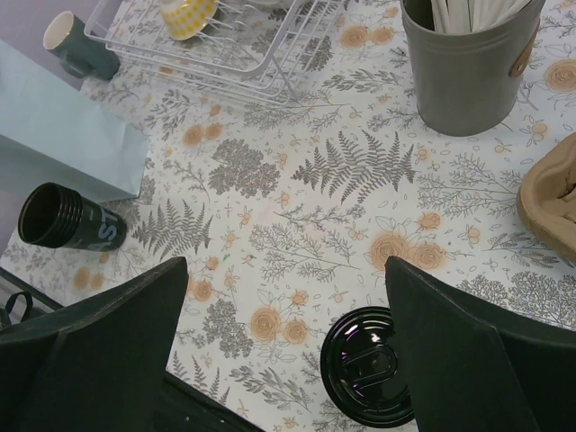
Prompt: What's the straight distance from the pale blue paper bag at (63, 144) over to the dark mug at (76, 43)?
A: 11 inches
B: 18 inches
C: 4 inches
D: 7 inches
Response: A: 11 inches

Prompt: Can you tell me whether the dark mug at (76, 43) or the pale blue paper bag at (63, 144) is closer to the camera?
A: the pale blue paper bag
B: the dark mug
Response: A: the pale blue paper bag

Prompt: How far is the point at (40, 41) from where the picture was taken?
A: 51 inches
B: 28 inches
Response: B: 28 inches

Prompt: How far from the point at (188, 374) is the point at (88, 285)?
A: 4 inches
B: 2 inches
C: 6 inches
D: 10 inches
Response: D: 10 inches

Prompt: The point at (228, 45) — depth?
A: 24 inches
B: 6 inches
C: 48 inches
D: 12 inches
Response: A: 24 inches

